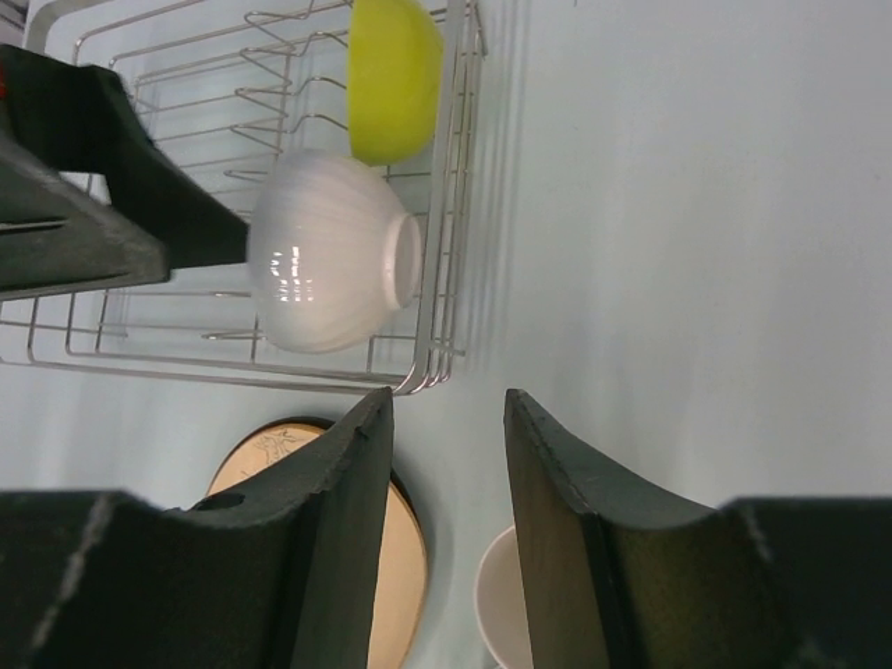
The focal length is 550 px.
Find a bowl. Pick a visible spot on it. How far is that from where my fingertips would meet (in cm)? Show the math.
Where the fingertips would meet: pixel (448, 400), depth ≈ 14.9 cm
Bowl: pixel (332, 237), depth ≈ 25.9 cm
Ahead = object depth − fingertip depth = 25.9 − 14.9 = 11.0 cm
Right of the fingertips ≈ -5.6 cm
Down from the fingertips ≈ -6.5 cm
Distance = √(ahead² + right² + down²) = √(11.0² + (-5.6)² + (-6.5)²) = 14.0 cm
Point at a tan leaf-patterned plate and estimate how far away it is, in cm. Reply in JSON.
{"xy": [400, 563], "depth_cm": 36.1}
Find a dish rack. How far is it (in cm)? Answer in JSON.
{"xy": [240, 87], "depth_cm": 50.7}
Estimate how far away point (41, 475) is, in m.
0.554
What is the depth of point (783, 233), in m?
0.321
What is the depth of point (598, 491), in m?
0.081
